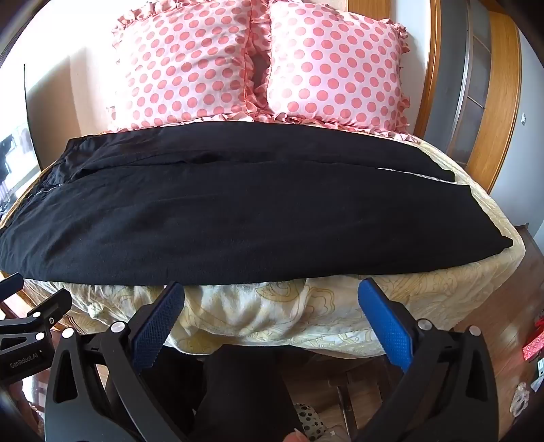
Along the viewing direction, how far away is the spot at pixel column 283, row 88, in cm? Reply in plain English.
From where the picture was taken, the spot at pixel column 283, row 88 is about 45.3 cm away.

Is the spot at pixel column 320, row 274 nearer to the camera than the spot at pixel column 389, row 121, or the other way round? Reply in plain English.
When the spot at pixel column 389, row 121 and the spot at pixel column 320, row 274 are compared by distance to the camera, the closer is the spot at pixel column 320, row 274.

Am I right that the spot at pixel column 204, row 293 is closer to the camera than the spot at pixel column 373, row 245, or not? (Y/N)
Y

distance from the spot at pixel column 155, row 236 to the spot at pixel column 373, row 245, in cm? Reply in plain English.
Going straight from the spot at pixel column 155, row 236 to the spot at pixel column 373, row 245 covers 19.1 cm.

Camera-to-spot at pixel column 290, row 41 range, in cm? Reply in plain English.
Seen from the camera, the spot at pixel column 290, row 41 lies at a depth of 37.9 cm.

Give the depth of the spot at pixel column 155, row 236 relative to the camera. (in cm) Reply in plain English.
The distance between the lens and the spot at pixel column 155, row 236 is 17.0 cm.

Can you estimate how far the spot at pixel column 283, row 88 is from the spot at pixel column 320, row 274, in cm? Reply in plain English.
Measured point to point, the spot at pixel column 320, row 274 and the spot at pixel column 283, row 88 are 48.3 cm apart.

